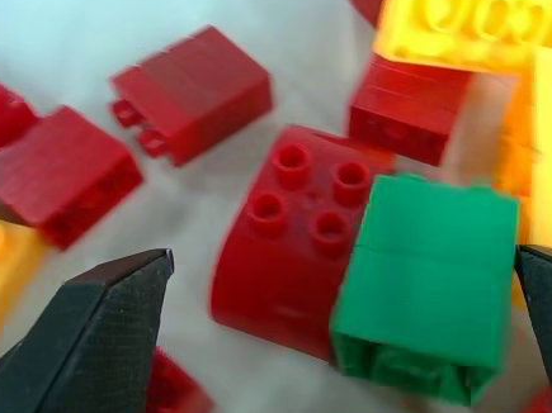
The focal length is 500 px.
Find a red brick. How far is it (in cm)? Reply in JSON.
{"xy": [292, 237], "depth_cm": 11.1}
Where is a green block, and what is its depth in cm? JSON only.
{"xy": [429, 289], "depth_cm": 9.4}
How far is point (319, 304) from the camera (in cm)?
10.5
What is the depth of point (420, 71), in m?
0.139
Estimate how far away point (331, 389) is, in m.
0.113
